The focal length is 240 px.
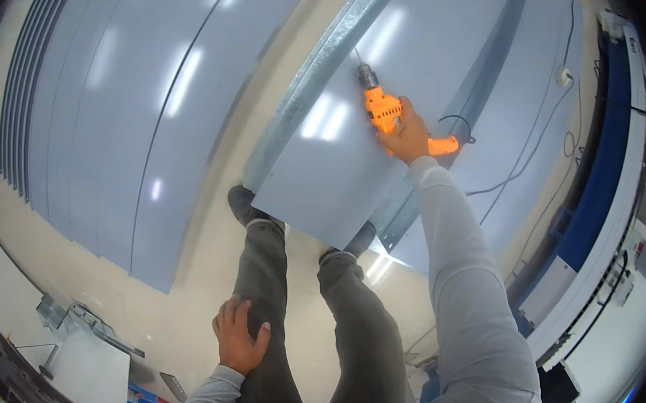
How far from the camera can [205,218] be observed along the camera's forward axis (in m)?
0.836

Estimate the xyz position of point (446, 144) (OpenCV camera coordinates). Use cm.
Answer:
(31.9, -14.8, 55.3)

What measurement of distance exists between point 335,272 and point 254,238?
29.5 centimetres

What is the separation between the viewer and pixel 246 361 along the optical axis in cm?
38.5

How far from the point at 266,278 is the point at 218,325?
0.219 metres

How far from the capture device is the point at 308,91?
0.703 metres

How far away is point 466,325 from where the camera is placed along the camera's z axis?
21.9cm

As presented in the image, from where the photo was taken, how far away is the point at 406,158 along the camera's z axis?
49.1 centimetres

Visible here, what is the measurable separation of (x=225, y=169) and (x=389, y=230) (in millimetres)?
653

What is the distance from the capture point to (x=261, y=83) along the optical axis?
700 mm

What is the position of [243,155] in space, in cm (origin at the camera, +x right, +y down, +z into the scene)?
(-26.4, -15.5, 77.2)

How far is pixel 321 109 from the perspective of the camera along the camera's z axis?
338.6 cm

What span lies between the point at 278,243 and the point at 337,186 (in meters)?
0.304

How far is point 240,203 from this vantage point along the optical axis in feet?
2.639

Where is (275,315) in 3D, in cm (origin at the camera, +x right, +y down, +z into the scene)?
(-11.9, 29.4, 56.5)

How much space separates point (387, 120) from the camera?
0.515m

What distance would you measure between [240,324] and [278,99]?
648 mm

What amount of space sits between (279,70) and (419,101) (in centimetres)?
159.2
